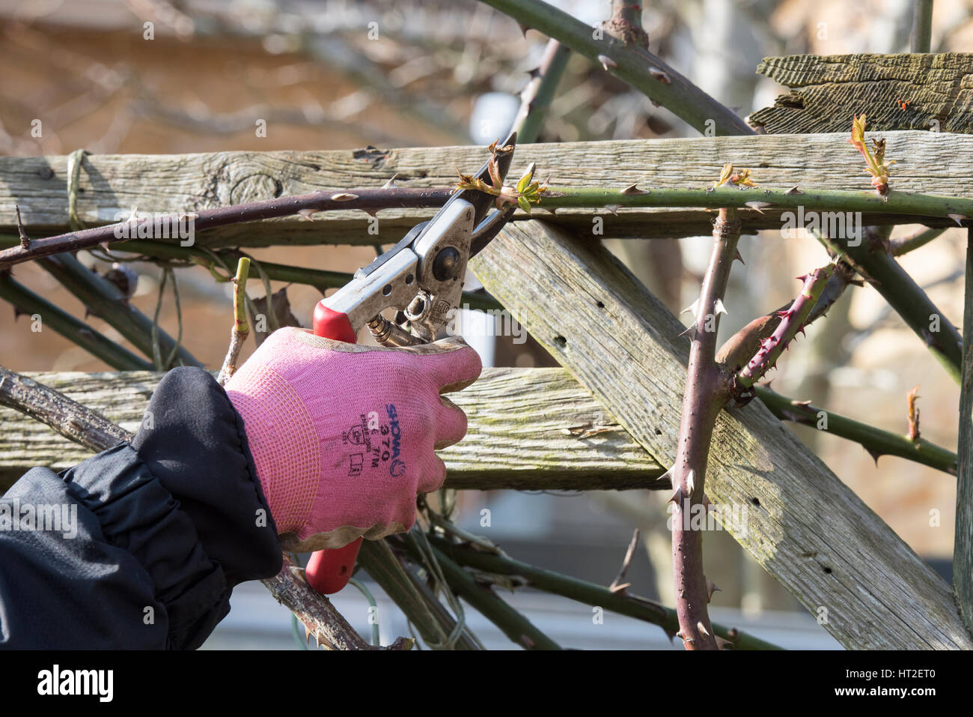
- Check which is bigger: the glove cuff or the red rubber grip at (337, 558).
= red rubber grip
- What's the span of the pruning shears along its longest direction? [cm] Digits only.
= 21.4
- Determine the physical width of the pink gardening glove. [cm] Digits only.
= 10.3
